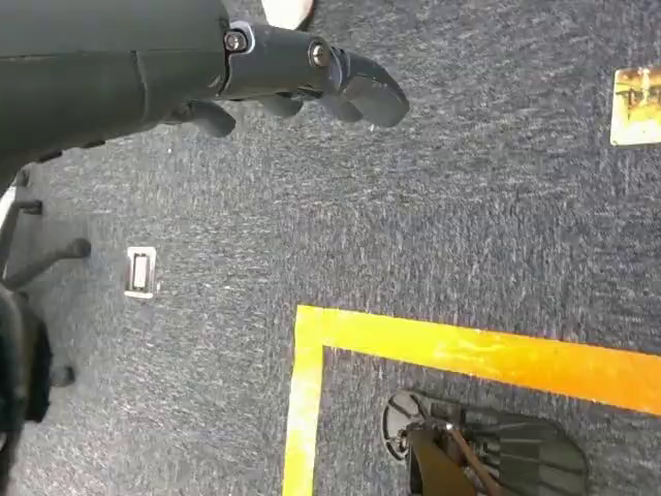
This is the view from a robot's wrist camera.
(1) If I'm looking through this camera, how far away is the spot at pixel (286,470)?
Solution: The spot at pixel (286,470) sits about 70.7cm away.
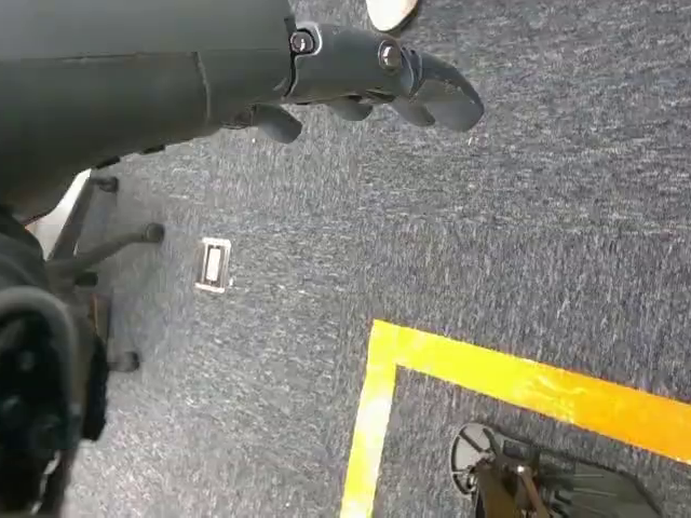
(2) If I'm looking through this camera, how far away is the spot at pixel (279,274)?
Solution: The spot at pixel (279,274) sits about 87.3cm away.
